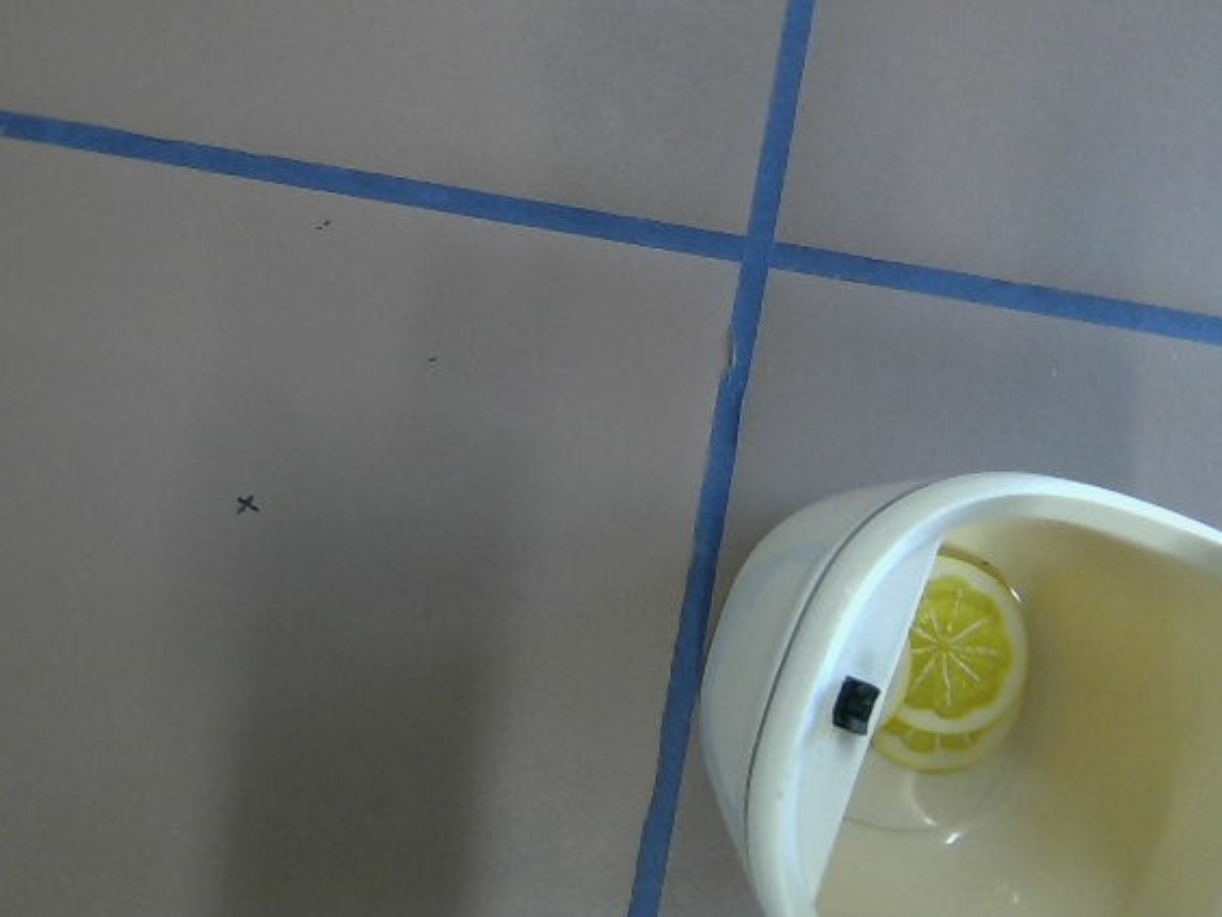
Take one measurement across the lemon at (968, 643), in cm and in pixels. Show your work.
True size ~ 5.8 cm
Endpoints: (953, 733), (982, 569)
Size in the image = sqrt((982 - 953)**2 + (733 - 569)**2) = 167 px
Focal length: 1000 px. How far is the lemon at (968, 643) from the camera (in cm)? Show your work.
Distance = focal length * true size / size in the image = 1000 * 5.8 / 167 = 34.7 cm
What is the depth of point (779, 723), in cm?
22.6
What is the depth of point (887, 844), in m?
0.347
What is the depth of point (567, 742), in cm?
35.9
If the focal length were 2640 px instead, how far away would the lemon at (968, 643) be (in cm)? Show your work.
Distance = focal length * true size / size in the image = 2640 * 5.8 / 167 = 91.7 cm
